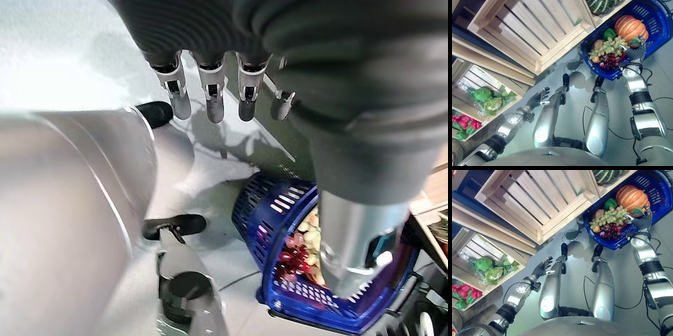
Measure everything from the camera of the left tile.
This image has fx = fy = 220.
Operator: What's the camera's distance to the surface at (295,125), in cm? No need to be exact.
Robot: It's roughly 7 centimetres from the lens.
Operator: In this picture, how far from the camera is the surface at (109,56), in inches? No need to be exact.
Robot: That's 22 inches.
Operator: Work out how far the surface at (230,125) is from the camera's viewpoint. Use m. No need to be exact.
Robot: Somewhere near 0.67 metres.
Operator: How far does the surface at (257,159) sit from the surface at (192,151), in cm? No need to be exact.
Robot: Around 22 centimetres, point to point.
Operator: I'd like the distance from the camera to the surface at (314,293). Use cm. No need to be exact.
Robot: 59 centimetres from the camera.
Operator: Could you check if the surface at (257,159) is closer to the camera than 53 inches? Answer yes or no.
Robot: Yes
